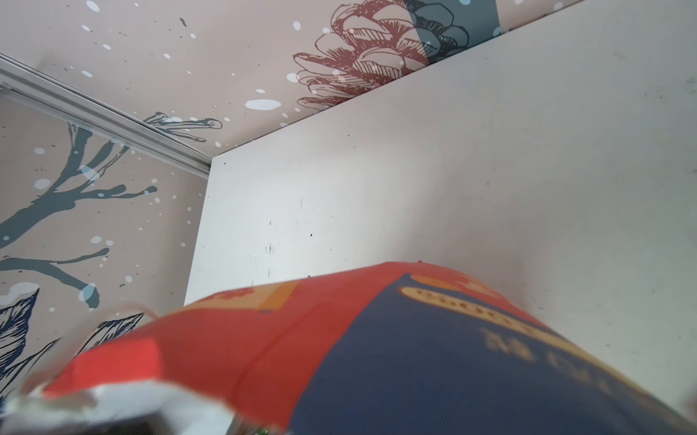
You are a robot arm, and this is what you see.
The point at (189, 231) and the point at (321, 174) differ in depth, and the closer of them is the point at (321, 174).
The camera sees the point at (444, 37) at a depth of 13.9 in.
In this image, the depth of the point at (23, 256) is roughly 17.0 in.
The point at (321, 174) and the point at (444, 37) are 9.3 in apart.
From the lens, the point at (230, 267) is about 19.8 in away.
